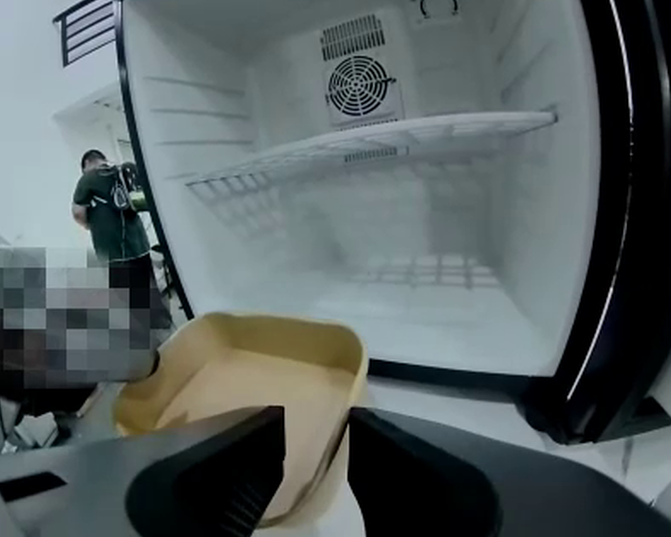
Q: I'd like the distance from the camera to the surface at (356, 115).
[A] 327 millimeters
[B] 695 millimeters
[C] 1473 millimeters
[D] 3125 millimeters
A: A
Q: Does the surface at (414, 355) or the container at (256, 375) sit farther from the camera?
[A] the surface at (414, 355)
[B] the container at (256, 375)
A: A
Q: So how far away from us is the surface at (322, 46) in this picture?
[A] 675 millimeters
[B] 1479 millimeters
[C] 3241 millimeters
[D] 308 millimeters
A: D
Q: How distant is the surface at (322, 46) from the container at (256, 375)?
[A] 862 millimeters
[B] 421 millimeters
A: B
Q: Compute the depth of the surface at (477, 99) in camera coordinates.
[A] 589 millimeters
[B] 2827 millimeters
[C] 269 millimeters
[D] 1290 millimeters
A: C
